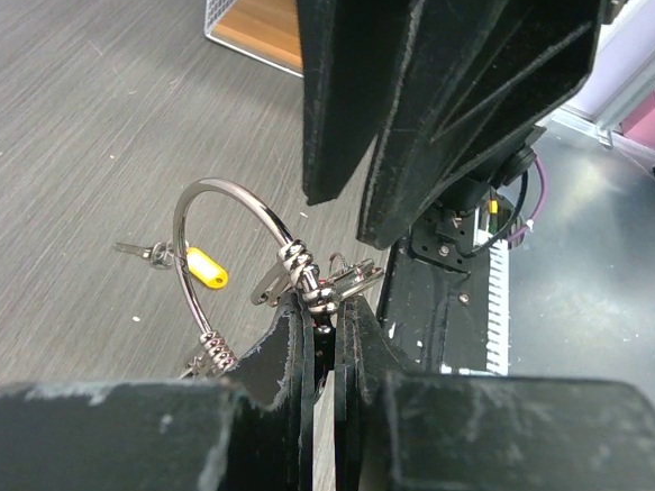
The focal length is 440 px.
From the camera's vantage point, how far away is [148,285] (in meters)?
0.37

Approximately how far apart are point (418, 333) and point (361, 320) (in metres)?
0.31

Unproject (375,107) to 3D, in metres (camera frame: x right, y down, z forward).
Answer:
(0.015, -0.043, 0.137)

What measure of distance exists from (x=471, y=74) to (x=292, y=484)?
0.10 meters

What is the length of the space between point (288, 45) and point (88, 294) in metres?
0.40

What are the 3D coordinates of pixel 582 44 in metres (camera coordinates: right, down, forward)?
(0.066, -0.052, 0.112)

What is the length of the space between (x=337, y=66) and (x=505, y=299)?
402 millimetres

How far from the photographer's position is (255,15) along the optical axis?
59.8 centimetres

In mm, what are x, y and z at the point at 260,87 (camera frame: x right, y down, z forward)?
(-82, -193, 539)

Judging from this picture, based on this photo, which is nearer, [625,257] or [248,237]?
[248,237]

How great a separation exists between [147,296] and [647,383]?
498mm

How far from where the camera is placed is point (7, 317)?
12.90 inches

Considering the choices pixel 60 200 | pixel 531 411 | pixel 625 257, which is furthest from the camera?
pixel 625 257

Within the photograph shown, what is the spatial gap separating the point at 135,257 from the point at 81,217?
0.201 ft

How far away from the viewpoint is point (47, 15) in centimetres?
51.2

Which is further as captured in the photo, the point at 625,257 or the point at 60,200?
the point at 625,257

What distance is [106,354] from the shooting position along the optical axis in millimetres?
331

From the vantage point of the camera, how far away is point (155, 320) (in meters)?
0.35

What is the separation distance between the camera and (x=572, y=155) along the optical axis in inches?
25.04

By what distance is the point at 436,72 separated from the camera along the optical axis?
3.69 inches

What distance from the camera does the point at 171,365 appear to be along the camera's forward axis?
0.34m

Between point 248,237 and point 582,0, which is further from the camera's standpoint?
point 248,237

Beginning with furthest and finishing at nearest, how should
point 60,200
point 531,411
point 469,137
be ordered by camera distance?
point 60,200 → point 469,137 → point 531,411
